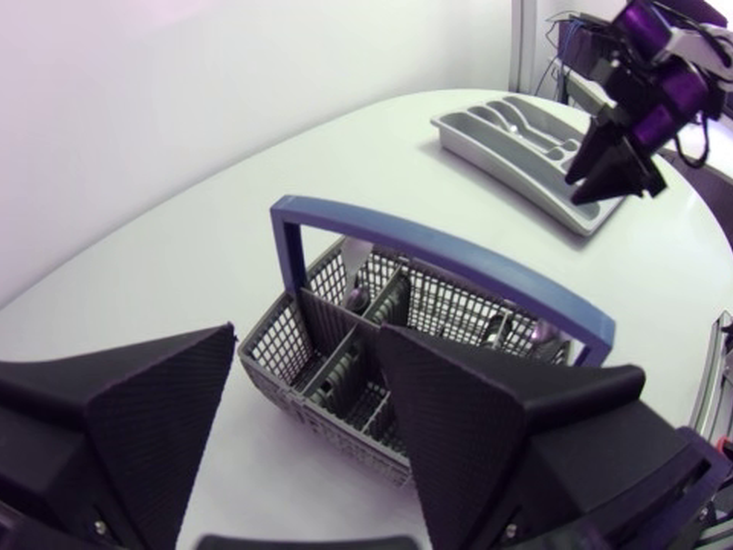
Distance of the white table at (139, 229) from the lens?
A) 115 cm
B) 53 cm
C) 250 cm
B) 53 cm
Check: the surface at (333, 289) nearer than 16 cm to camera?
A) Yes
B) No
B) No
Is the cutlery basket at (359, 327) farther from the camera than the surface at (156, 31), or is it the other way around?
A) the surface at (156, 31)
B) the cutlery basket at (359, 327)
A) the surface at (156, 31)
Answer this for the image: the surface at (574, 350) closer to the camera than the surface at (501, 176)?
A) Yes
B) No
A) Yes
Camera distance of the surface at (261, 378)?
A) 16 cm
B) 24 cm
B) 24 cm
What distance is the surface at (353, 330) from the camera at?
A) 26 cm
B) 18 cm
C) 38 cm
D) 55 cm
A) 26 cm
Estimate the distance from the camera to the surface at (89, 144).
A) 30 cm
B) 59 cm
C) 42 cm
C) 42 cm
